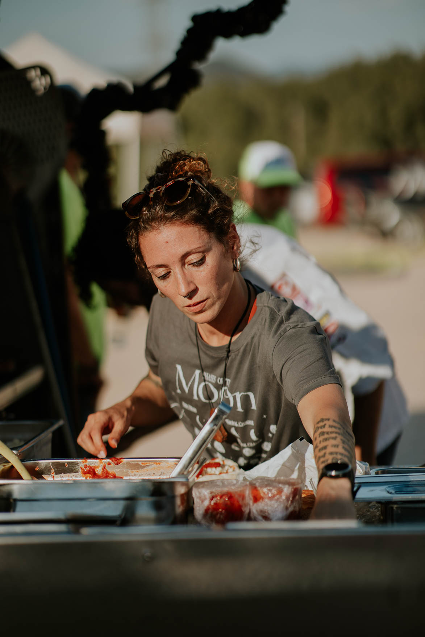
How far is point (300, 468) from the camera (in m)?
2.839
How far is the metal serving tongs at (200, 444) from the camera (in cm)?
272.9
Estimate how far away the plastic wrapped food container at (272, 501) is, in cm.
265.9
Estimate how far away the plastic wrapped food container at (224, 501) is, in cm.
266.3
